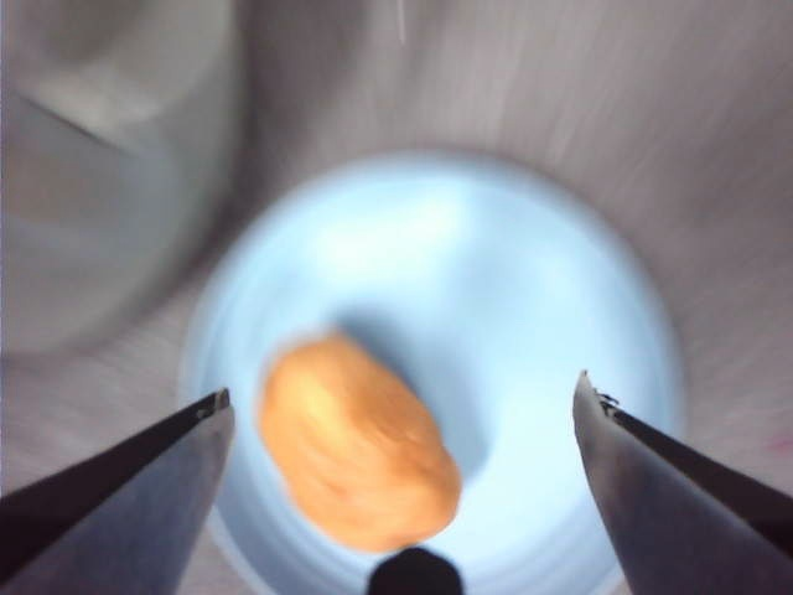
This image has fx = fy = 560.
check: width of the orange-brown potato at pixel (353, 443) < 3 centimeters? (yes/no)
No
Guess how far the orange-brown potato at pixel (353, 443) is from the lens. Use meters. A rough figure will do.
The orange-brown potato at pixel (353, 443) lies at roughly 0.20 meters from the camera.
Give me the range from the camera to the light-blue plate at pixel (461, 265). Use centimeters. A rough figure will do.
The distance between the lens and the light-blue plate at pixel (461, 265) is 25 centimeters.
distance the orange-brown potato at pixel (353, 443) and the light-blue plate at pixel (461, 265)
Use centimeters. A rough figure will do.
From the orange-brown potato at pixel (353, 443) to the light-blue plate at pixel (461, 265) it is 9 centimeters.
